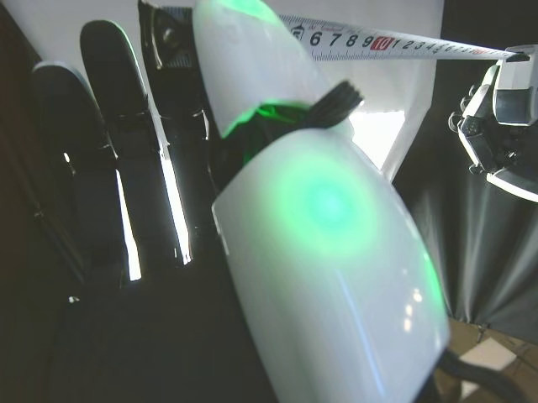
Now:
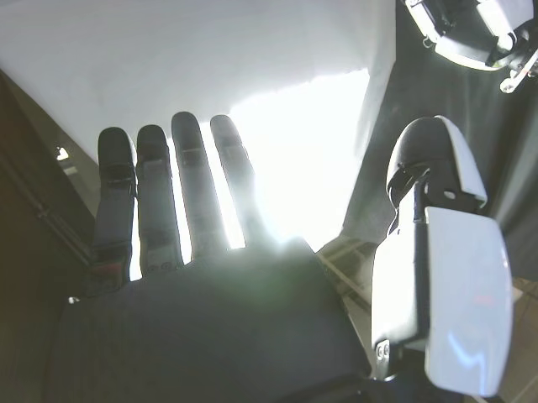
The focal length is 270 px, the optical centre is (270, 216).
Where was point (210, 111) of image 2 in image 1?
hidden
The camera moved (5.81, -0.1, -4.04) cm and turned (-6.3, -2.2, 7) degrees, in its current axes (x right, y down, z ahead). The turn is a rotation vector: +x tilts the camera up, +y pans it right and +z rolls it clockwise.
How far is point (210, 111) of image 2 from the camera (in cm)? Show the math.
In image 1: hidden, so can't triangulate
Estimated depth ≈ 39.7 cm
